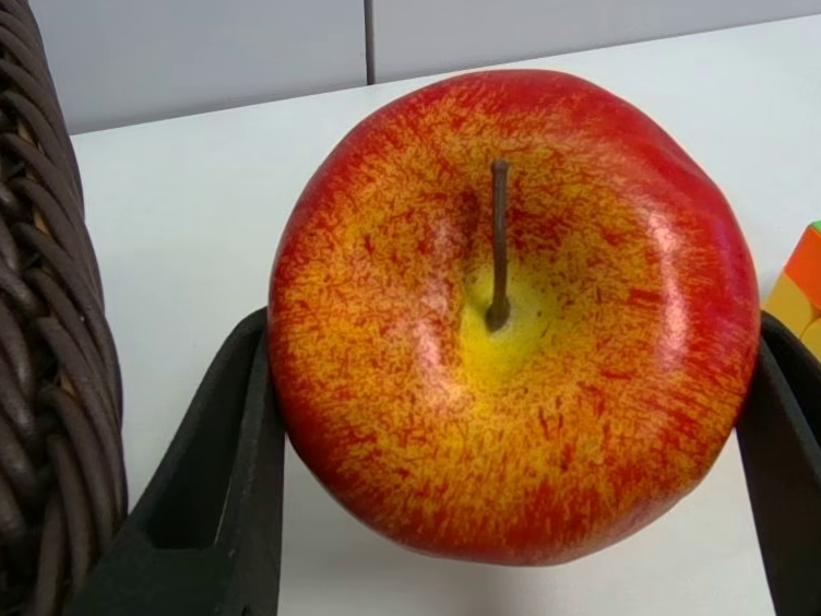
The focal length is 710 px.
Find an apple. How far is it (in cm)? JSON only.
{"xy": [506, 438], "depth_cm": 9.3}
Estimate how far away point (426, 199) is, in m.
0.096
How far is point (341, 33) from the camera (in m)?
0.321
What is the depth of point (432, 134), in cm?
9.7
